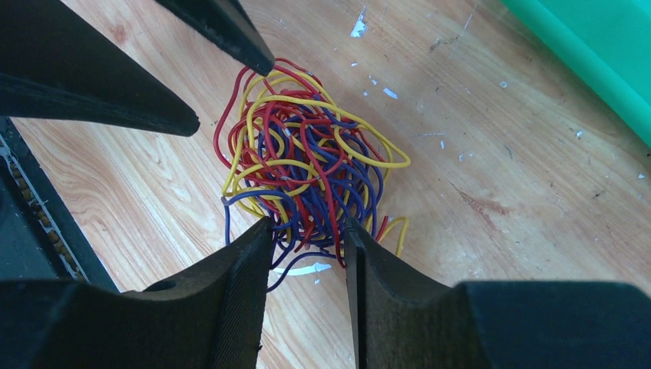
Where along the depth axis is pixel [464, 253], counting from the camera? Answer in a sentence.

The distance between the lens and pixel [464, 253] is 160 millimeters.

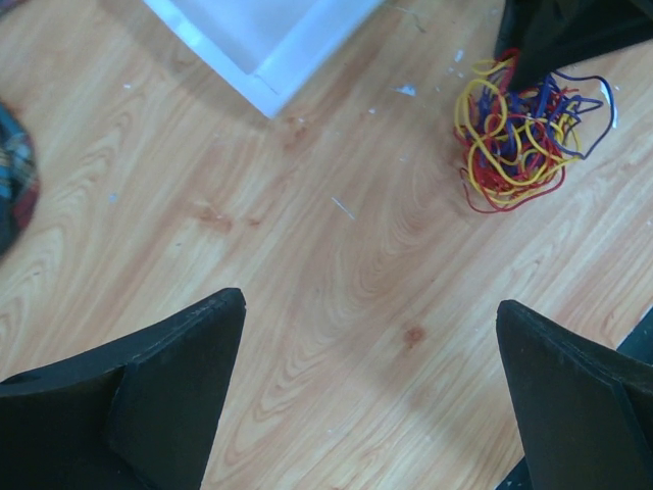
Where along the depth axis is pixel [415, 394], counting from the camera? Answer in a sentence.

The distance between the lens and pixel [415, 394] is 312 millimeters.

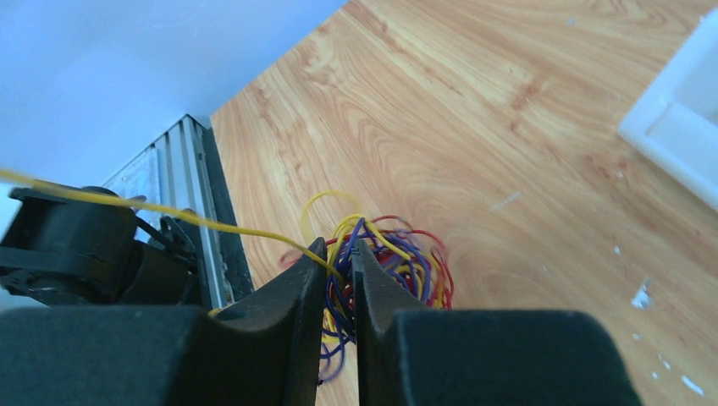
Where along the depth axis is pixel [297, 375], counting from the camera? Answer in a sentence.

The distance between the lens and pixel [297, 375] is 73 millimeters.

